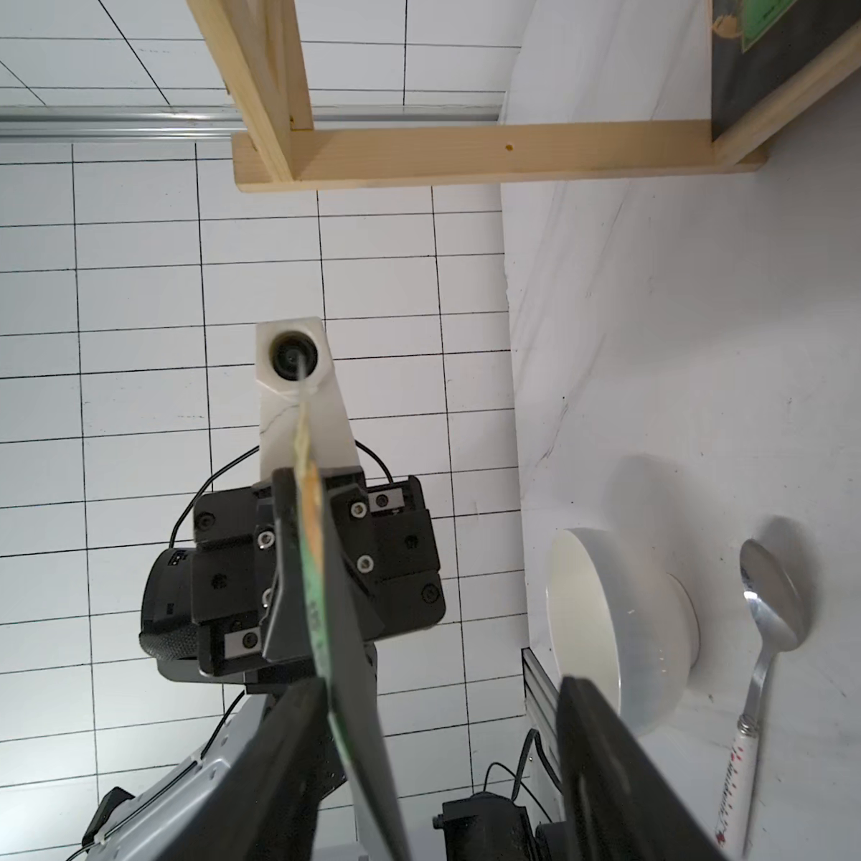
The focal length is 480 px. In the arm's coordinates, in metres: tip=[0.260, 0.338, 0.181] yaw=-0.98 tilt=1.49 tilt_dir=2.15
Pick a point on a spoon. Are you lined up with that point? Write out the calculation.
Spoon: pixel (768, 590)
Where the gripper would land if lowered straight down: right of the picture
Gap right in the picture ≈ -0.089 m
Gap up in the picture ≈ -0.065 m
Picture right, in the arm's axes = (cos(yaw), sin(yaw)) = (cos(-0.98), sin(-0.98)) = (0.557, -0.830)
Picture up, in the arm's axes = (-sin(yaw), cos(yaw)) = (0.830, 0.557)
Move = gap right × picture right + gap up × picture up = -0.089 × (0.557, -0.830) + (-0.065) × (0.830, 0.557) = (-0.104, 0.038) m
Target = tip + move = (0.260, 0.338) + (-0.104, 0.038) = (0.156, 0.376) m
Distance to move = √((-0.104)² + 0.038²) = 0.111 m
Lined up (within 0.02 m)? 0.111 ≥ 0.02, so no
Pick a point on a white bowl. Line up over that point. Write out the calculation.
White bowl: pixel (620, 611)
Where the gripper would land if lowered straight down: right of the picture
Gap right in the picture ≈ -0.119 m
Gap up in the picture ≈ -0.104 m
Picture right, in the arm's axes = (cos(yaw), sin(yaw)) = (cos(-0.98), sin(-0.98)) = (0.557, -0.830)
Picture up, in the arm's axes = (-sin(yaw), cos(yaw)) = (0.830, 0.557)
Move = gap right × picture right + gap up × picture up = -0.119 × (0.557, -0.830) + (-0.104) × (0.830, 0.557) = (-0.153, 0.041) m
Target = tip + move = (0.260, 0.338) + (-0.153, 0.041) = (0.107, 0.379) m
Distance to move = √((-0.153)² + 0.041²) = 0.158 m
Already lined up (within 0.02 m)? 0.158 ≥ 0.02, so no
